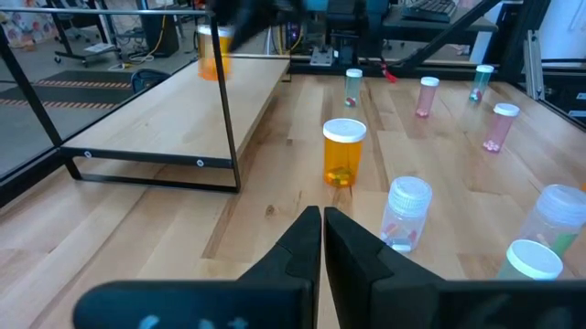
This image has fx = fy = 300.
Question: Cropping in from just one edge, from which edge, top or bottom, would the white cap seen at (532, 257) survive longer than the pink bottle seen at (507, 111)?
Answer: Top

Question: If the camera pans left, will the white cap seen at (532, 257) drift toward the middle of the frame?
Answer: No

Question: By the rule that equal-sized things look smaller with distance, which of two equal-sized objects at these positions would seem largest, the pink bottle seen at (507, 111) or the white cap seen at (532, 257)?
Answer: The white cap

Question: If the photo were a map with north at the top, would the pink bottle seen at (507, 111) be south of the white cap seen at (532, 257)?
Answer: No

